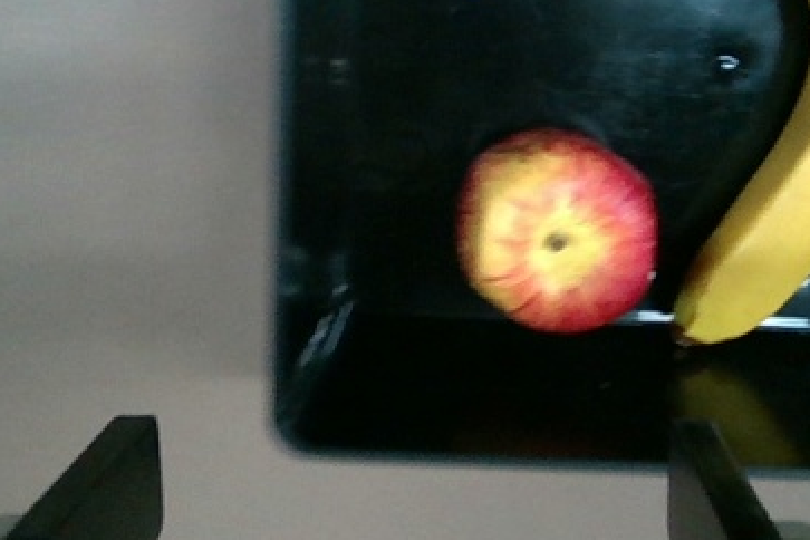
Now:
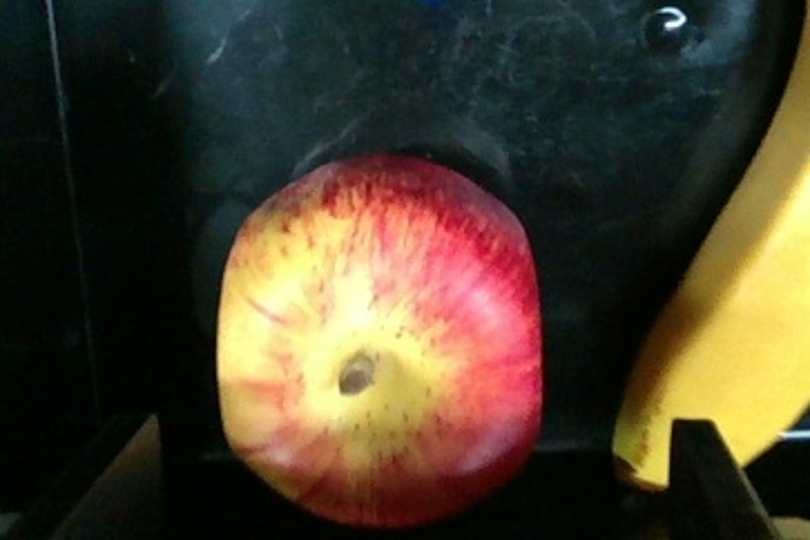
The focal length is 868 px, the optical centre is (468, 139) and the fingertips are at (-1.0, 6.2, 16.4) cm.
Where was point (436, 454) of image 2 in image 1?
[595, 289]
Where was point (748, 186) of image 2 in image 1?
[767, 166]
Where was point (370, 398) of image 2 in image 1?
[564, 255]
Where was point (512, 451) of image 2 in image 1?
[634, 292]
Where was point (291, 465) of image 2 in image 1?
[516, 289]
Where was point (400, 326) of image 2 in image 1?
[585, 217]
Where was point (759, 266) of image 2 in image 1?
[773, 209]
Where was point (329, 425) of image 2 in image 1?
[541, 267]
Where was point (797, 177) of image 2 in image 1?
[798, 161]
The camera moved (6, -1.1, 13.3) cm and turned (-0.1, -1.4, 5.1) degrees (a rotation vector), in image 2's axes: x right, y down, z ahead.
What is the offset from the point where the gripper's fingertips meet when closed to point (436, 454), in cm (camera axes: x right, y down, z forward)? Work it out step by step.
Same point in image 1: (595, 289)
Lens distortion: small
Corrected for the turn = (595, 289) rotated by (0.1, 1.4, -5.1) degrees = (630, 275)
Parallax in x = 630 - 436 = 194 px
Pixels from centre = 630 - 468 = 162 px
Depth = (focal length × move right - pixels from centre × move ahead) / parallax = (868 × 6 - 162 × 13.3) / 194 = (5208 - 2154.6) / 194 = 3053.4 / 194 = 15.7 cm
Right of the camera = (x - centre x) × depth / focal length = (436 - 468) × 15.7 / 868 = -0.6 cm
Down from the camera = (y - centre y) × depth / focal length = (454 - 139) × 15.7 / 868 = 5.7 cm
From the fingertips = (right, down, depth) - fingertips = (-0.6, 5.7, 15.7) - (-1.0, 6.2, 16.4) = (0.4, -0.5, -0.7) cm
Would closing now pinch that exact spot? yes
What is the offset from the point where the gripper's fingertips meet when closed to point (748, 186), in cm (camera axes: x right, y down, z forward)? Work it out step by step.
Same point in image 1: (767, 166)
Lens distortion: small
Corrected for the turn = (767, 166) rotated by (0.1, 1.4, -5.1) degrees = (792, 137)
Parallax in y = 137 - 186 = -49 px
Pixels from centre = 137 - 139 = -2 px
Depth = (focal length × move down - pixels from centre × move ahead) / parallax = (868 × (-1.1) - (-2) × 13.3) / (-49) = (-954.8 - (-26.6)) / (-49) = -928.2 / (-49) = 18.9 cm
Right of the camera = (x - centre x) × depth / focal length = (748 - 468) × 18.9 / 868 = 6.1 cm
Down from the camera = (y - centre y) × depth / focal length = (186 - 139) × 18.9 / 868 = 1.0 cm
From the fingertips = (right, down, depth) - fingertips = (6.1, 1.0, 18.9) - (-1.0, 6.2, 16.4) = (7.1, -5.2, 2.5) cm
Would closing now pinch that exact spot? no
